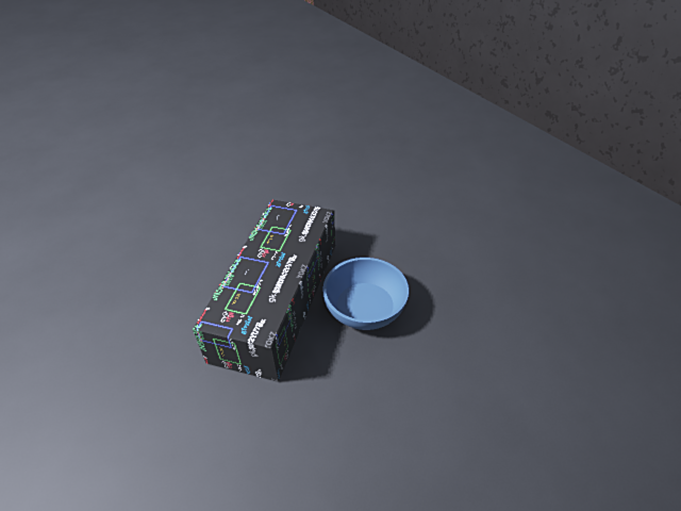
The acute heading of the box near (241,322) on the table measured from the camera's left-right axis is 74 deg.
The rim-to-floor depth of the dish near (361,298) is 16 millimeters.
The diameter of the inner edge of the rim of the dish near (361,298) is 49 millimeters.
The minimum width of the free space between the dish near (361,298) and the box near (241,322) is 8 millimeters.
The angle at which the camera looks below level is 45 deg.
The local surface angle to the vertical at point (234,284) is 90 deg.
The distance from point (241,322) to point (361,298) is 84 millimeters.
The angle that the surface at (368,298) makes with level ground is 0 deg.
